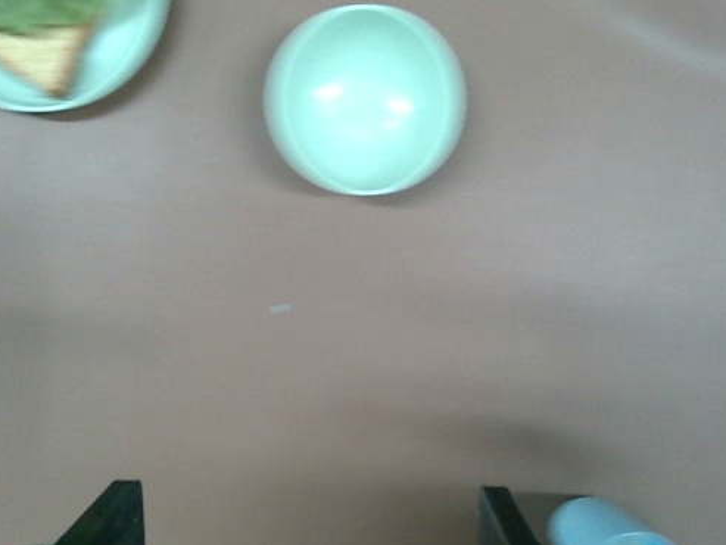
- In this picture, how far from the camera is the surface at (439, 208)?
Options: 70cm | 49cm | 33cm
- 49cm
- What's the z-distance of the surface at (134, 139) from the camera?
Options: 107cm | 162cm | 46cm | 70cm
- 46cm
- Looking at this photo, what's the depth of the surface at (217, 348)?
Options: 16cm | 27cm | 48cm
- 48cm
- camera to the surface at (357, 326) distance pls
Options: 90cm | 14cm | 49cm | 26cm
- 49cm
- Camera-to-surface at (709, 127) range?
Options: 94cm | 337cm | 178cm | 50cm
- 50cm
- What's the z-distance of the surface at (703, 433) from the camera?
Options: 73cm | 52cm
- 52cm
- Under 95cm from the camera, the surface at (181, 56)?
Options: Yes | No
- Yes
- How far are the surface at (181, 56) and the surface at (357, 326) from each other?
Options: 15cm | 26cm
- 26cm
